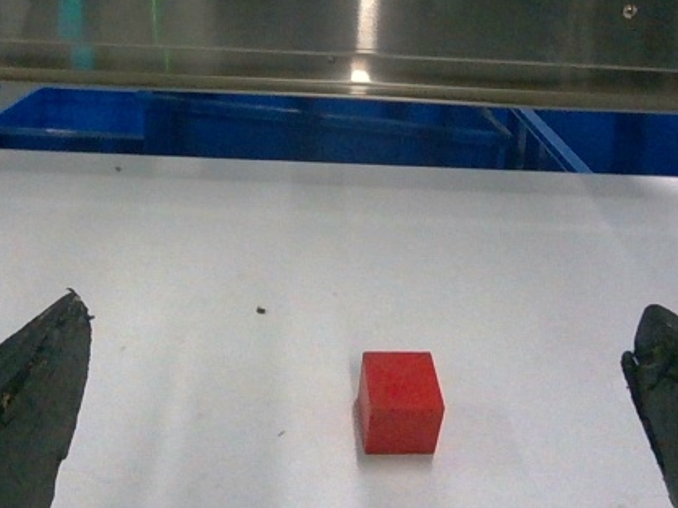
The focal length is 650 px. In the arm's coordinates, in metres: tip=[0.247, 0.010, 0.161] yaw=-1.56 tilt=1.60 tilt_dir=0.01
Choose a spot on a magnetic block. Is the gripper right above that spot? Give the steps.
Magnetic block: at (402, 400)
Where the gripper would land: below the picture
Gap right in the picture ≈ 0.040 m
Gap up in the picture ≈ 0.138 m
Picture right, in the arm's axes = (cos(yaw), sin(yaw)) = (cos(-1.56), sin(-1.56)) = (0.011, -1.000)
Picture up, in the arm's axes = (-sin(yaw), cos(yaw)) = (1.000, 0.011)
Move = gap right · picture right + gap up · picture up = 0.040 · (0.011, -1.000) + 0.138 · (1.000, 0.011) = (0.138, -0.038) m
New position = tip + move = (0.247, 0.010) + (0.138, -0.038) = (0.385, -0.028) m
Length of the move = √(0.138² + (-0.038)²) = 0.143 m
Lined up (within 0.02 m)? 0.143 ≥ 0.02, so no
